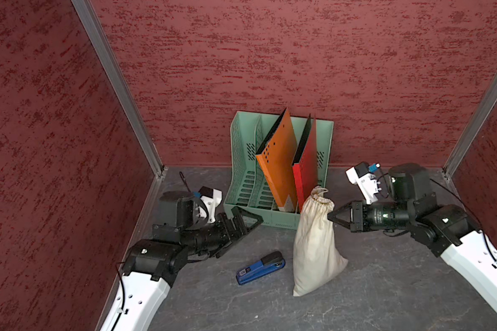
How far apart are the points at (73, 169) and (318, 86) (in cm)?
73.7
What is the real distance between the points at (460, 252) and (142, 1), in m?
0.95
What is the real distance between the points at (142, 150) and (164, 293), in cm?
83.0
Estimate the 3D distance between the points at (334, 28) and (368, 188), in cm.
49.6
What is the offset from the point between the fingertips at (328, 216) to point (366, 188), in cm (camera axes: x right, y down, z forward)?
7.1, -6.1, -5.8
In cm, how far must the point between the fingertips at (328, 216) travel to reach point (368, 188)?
11.2
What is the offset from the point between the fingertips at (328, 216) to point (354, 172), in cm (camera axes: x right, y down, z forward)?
5.0, -9.6, -4.4
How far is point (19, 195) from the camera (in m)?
0.63
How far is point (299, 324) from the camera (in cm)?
85.4
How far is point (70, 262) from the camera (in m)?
0.78
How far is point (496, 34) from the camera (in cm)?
86.5
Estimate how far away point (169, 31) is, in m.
0.86
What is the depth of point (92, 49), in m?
0.87
